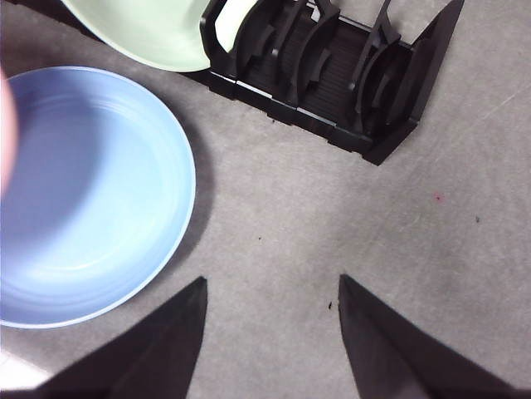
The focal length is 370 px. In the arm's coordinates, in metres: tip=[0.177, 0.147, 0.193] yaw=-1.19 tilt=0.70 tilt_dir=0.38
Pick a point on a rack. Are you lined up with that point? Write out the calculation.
Rack: pixel (332, 83)
Where the gripper would land if lowered vertically: (270, 310)
Error right in the image ≈ 0.052 m
Error up in the image ≈ 0.196 m
Image right, in the arm's axes = (cos(yaw), sin(yaw)) = (cos(-1.19), sin(-1.19)) = (0.372, -0.928)
Image up, in the arm's axes = (-sin(yaw), cos(yaw)) = (0.928, 0.372)
Move = error right × image right + error up × image up = 0.052 × (0.372, -0.928) + 0.196 × (0.928, 0.372) = (0.201, 0.025) m
New position = tip + move = (0.177, 0.147) + (0.201, 0.025) = (0.378, 0.172) m
Length of the move = √(0.201² + 0.025²) = 0.203 m
Lined up (within 0.02 m)? 0.203 ≥ 0.02, so no
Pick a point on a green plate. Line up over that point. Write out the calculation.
Green plate: pixel (142, 28)
Where the gripper would land if lowered vertically: (270, 310)
Error right in the image ≈ -0.102 m
Error up in the image ≈ 0.205 m
Image right, in the arm's axes = (cos(yaw), sin(yaw)) = (cos(-1.19), sin(-1.19)) = (0.372, -0.928)
Image up, in the arm's axes = (-sin(yaw), cos(yaw)) = (0.928, 0.372)
Move = error right × image right + error up × image up = -0.102 × (0.372, -0.928) + 0.205 × (0.928, 0.372) = (0.152, 0.171) m
New position = tip + move = (0.177, 0.147) + (0.152, 0.171) = (0.329, 0.318) m
Length of the move = √(0.152² + 0.171²) = 0.229 m
Already lined up (within 0.02 m)? 0.229 ≥ 0.02, so no
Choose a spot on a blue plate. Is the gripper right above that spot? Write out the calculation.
Blue plate: pixel (84, 191)
Where the gripper would land if lowered vertically: (270, 310)
Error right in the image ≈ -0.148 m
Error up in the image ≈ 0.087 m
Image right, in the arm's axes = (cos(yaw), sin(yaw)) = (cos(-1.19), sin(-1.19)) = (0.372, -0.928)
Image up, in the arm's axes = (-sin(yaw), cos(yaw)) = (0.928, 0.372)
Move = error right × image right + error up × image up = -0.148 × (0.372, -0.928) + 0.087 × (0.928, 0.372) = (0.026, 0.170) m
New position = tip + move = (0.177, 0.147) + (0.026, 0.170) = (0.203, 0.317) m
Length of the move = √(0.026² + 0.170²) = 0.172 m
Lined up (within 0.02 m)? 0.172 ≥ 0.02, so no
